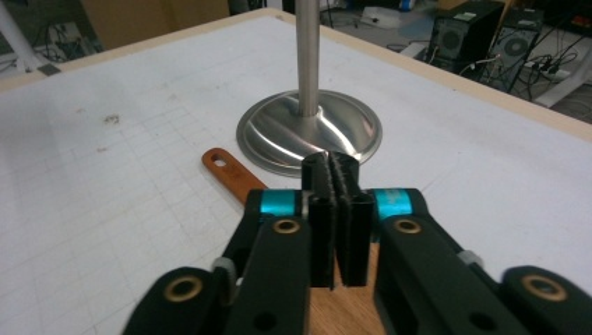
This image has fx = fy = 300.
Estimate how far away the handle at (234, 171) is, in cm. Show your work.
Physical size ≈ 2.4 cm
Opposite edges: (223, 183), (242, 164)
Apparent size = √((242 − 223)² + (183 − 164)²) = 27 px
Depth = focal length × physical size ÷ apparent size = 300 × 2.4 ÷ 27 = 26.7 cm
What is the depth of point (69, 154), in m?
0.303
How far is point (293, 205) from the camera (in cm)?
8.3
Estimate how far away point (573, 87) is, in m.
1.424
